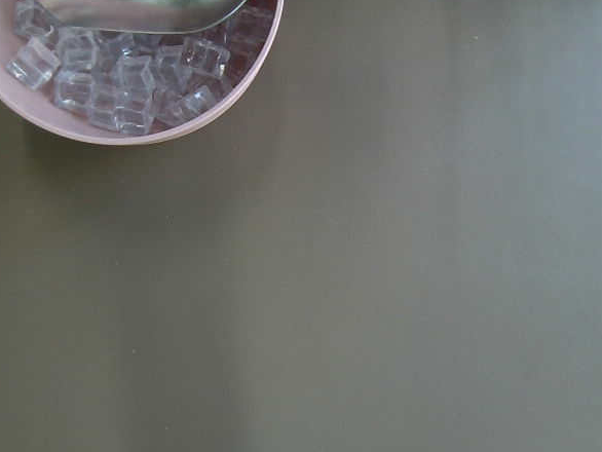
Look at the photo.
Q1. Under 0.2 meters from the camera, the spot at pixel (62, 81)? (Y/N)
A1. N.

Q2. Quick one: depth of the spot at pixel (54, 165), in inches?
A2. 14.6 inches.

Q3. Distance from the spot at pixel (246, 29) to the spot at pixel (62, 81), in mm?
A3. 129 millimeters.

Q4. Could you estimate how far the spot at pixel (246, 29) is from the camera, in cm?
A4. 31.4 centimeters.

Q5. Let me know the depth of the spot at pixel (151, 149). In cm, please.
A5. 37.3 centimeters.

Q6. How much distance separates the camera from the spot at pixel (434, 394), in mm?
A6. 375 millimeters.

